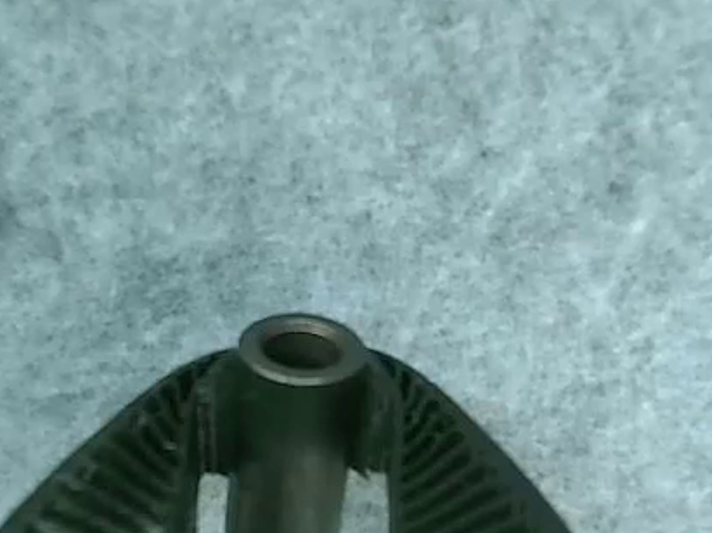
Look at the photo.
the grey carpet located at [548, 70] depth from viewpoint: 12.5 centimetres
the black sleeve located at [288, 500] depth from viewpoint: 11.6 centimetres
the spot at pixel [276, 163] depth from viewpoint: 13.0 centimetres
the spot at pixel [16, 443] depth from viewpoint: 14.4 centimetres
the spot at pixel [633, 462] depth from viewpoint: 14.3 centimetres
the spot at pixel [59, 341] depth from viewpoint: 13.8 centimetres
